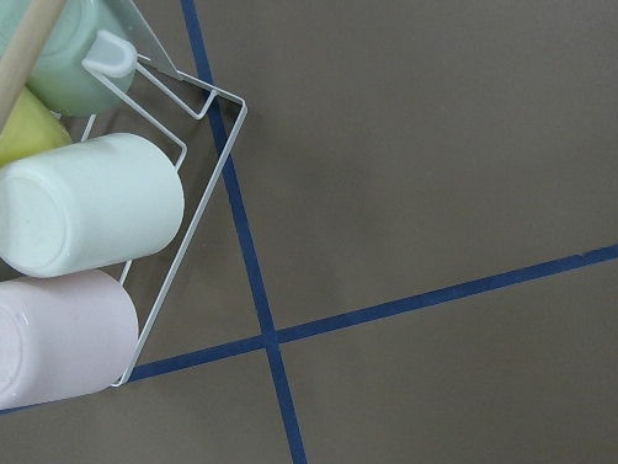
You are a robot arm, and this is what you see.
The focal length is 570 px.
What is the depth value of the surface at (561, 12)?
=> 43.3 centimeters, roughly.
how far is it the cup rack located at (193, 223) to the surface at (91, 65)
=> Looks like 15.8 centimeters.
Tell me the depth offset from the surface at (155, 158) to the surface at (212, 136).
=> 10.6 centimeters behind.
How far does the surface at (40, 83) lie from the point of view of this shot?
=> I'd say 30.2 centimeters.
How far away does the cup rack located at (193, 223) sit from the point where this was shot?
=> Estimated at 42.0 centimeters.
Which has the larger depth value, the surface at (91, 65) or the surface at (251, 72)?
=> The surface at (251, 72), it's more distant.
